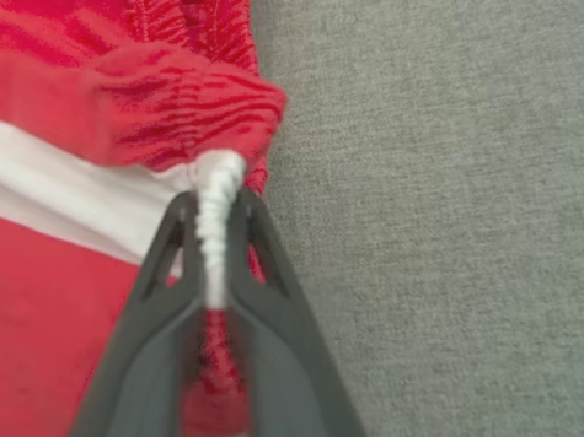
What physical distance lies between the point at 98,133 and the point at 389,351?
9.3cm

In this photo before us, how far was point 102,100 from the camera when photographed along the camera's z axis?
149 mm

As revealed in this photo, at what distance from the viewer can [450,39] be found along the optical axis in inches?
7.79

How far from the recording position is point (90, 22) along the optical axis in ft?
0.654

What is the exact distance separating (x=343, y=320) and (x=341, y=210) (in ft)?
0.102

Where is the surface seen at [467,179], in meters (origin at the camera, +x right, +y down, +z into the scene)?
(0.048, -0.011, 0.178)

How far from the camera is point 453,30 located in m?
0.199

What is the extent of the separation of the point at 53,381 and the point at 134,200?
5.1 cm

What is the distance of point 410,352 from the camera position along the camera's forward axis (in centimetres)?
16.3

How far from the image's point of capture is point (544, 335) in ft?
0.529

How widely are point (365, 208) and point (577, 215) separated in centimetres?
5.3

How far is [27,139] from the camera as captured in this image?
16.5cm

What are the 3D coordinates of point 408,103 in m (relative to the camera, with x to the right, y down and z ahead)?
(0.035, -0.035, 0.190)

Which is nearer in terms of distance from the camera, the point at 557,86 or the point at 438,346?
the point at 438,346

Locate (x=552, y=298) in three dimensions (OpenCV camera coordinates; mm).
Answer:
(63, 19, 164)

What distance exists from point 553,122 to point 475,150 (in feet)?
0.075

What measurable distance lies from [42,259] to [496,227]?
121 millimetres

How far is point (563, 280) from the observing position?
0.165m

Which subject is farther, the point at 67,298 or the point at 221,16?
the point at 221,16

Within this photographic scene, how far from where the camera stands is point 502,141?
18.1cm
